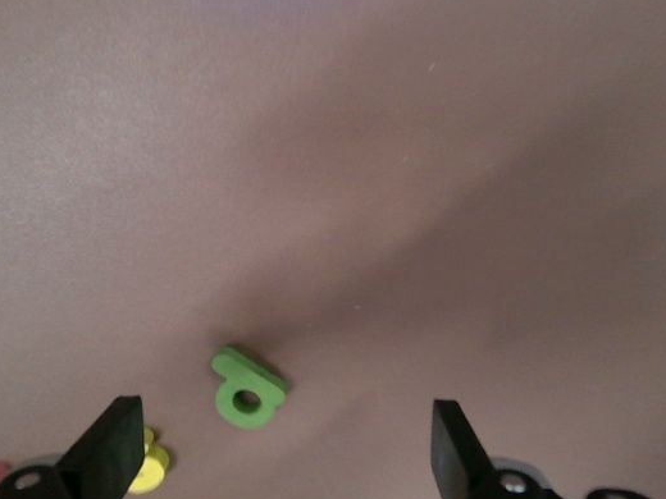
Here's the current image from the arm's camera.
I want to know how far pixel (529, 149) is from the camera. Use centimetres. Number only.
18.0
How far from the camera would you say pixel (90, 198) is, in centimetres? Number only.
17.8
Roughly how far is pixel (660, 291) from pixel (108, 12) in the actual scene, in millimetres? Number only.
229
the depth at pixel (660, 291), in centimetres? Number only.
19.7
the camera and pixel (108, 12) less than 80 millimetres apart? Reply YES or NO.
NO
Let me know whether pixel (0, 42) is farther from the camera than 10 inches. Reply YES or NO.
NO
